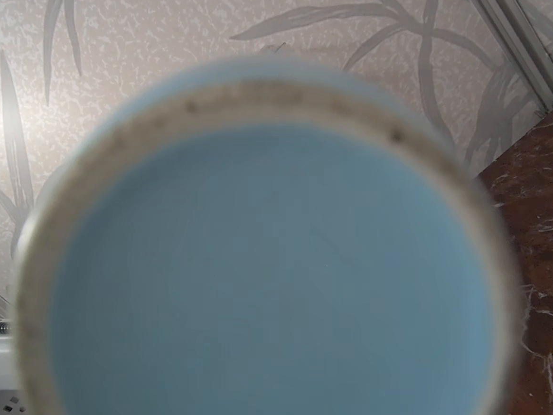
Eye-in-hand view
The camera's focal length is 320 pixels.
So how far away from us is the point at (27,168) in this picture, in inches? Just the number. 21.8
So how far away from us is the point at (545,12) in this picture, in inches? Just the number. 21.5
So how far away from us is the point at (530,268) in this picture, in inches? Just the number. 16.0
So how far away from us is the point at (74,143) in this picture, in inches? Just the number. 21.9
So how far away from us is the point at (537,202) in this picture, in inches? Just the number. 18.5
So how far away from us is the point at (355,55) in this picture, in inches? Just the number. 23.2
